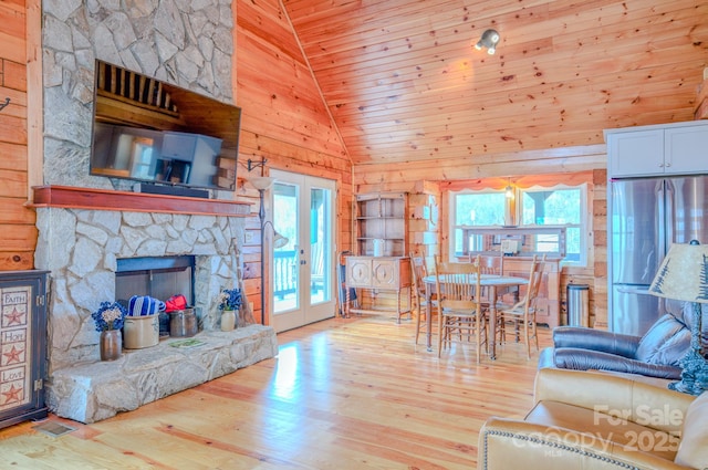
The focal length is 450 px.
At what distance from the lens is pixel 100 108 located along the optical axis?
135 inches

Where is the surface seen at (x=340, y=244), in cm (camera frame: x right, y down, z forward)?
(-21, 15, 693)

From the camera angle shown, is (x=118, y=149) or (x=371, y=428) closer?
(x=371, y=428)

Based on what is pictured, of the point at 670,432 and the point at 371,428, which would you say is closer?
the point at 670,432

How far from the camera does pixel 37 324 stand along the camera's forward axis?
3.05 m

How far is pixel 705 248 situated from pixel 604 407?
80 centimetres

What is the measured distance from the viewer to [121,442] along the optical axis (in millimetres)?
2699

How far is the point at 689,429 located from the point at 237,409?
2687mm

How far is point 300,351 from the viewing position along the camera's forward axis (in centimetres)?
483

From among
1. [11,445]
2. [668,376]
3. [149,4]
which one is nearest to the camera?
[668,376]

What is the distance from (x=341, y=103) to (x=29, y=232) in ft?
13.9

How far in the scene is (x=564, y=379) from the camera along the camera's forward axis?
2127 millimetres

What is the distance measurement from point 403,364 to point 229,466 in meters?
2.22

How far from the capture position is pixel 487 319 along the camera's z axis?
4809mm

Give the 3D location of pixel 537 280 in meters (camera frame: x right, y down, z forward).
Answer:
(1.90, 0.47, 4.66)

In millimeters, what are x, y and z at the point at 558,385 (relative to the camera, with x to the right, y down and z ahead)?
(967, 713, 2135)

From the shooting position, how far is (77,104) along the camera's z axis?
3.46 metres

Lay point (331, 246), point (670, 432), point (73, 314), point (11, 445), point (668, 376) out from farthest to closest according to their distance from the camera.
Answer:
point (331, 246) → point (73, 314) → point (11, 445) → point (668, 376) → point (670, 432)

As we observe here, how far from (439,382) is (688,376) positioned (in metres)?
2.09

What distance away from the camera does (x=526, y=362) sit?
14.5 ft

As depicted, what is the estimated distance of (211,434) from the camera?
2.82m

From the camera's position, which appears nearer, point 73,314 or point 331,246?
point 73,314

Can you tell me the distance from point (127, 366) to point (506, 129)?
16.4 ft
